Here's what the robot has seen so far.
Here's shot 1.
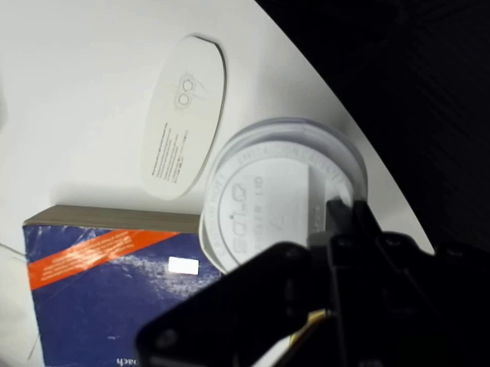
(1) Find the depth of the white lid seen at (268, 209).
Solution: Approx. 185 millimeters
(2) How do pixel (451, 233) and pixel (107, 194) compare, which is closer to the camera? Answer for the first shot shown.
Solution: Pixel (107, 194)
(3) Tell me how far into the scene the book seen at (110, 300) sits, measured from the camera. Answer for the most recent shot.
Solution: Approx. 361 millimeters
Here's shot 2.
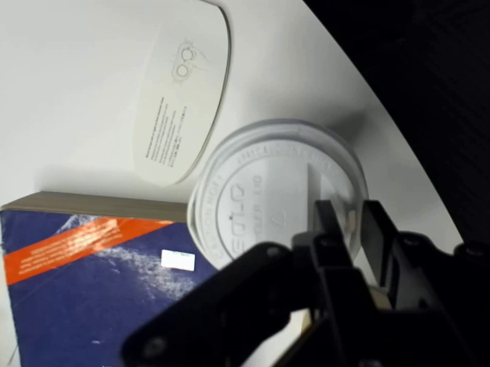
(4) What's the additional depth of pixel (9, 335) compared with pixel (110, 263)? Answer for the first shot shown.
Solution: Approx. 96 millimeters
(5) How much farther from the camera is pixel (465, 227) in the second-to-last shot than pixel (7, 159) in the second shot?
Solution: 795 millimeters
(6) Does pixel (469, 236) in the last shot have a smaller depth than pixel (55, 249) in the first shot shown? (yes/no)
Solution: No
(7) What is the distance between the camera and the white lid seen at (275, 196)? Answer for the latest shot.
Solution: Approx. 178 millimeters
